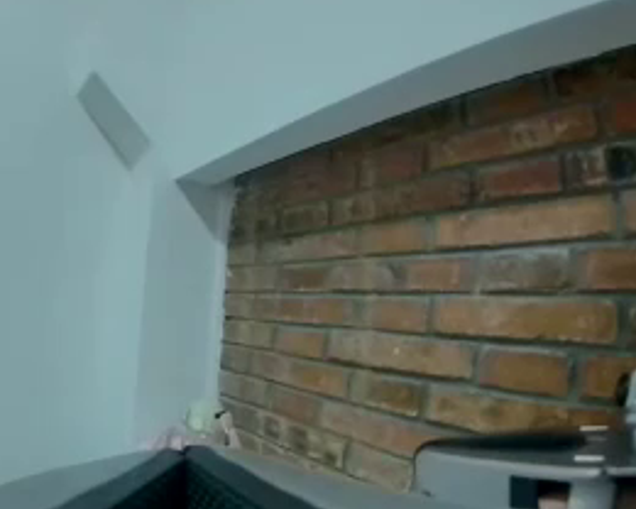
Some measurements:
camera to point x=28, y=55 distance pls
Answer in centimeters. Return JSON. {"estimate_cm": 63.1}
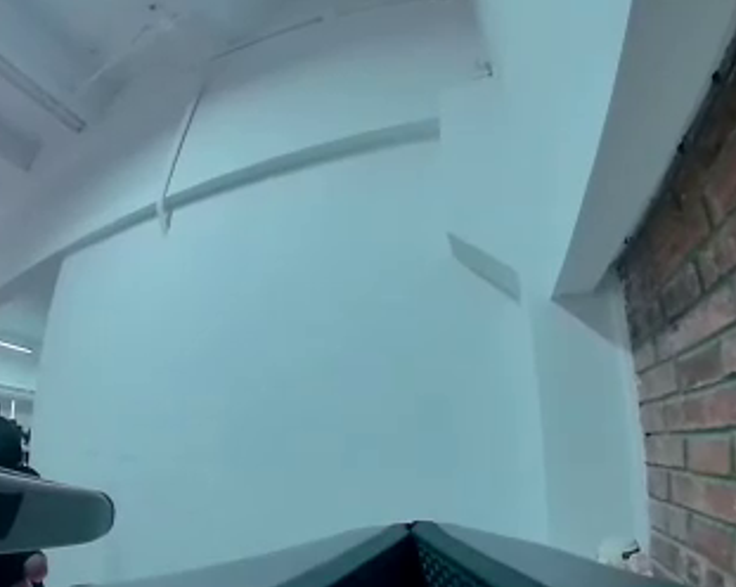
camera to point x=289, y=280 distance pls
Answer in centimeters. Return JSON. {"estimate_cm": 115.4}
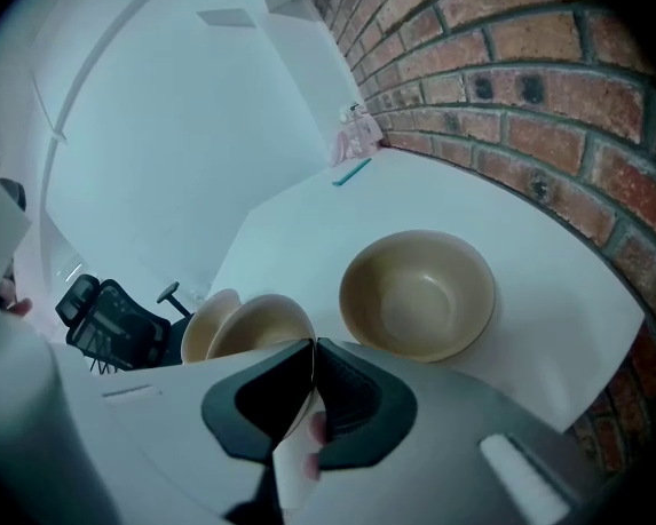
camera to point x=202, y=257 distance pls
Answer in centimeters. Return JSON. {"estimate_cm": 101.0}
